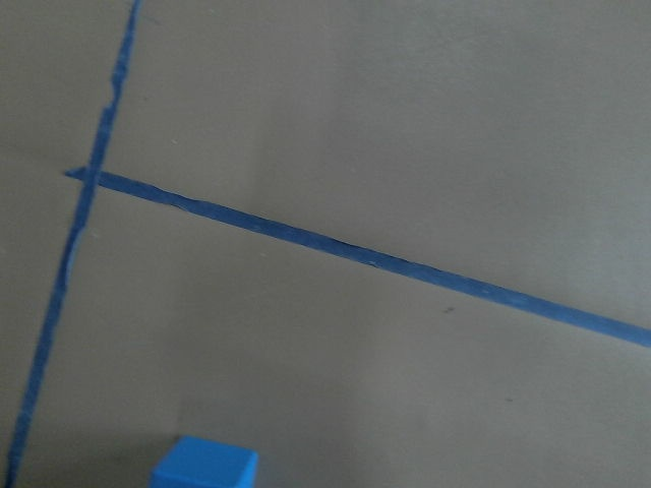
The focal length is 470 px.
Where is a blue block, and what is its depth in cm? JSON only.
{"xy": [197, 463], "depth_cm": 26.8}
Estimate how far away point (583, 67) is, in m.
0.29
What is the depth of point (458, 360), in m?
0.29
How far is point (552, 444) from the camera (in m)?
0.29
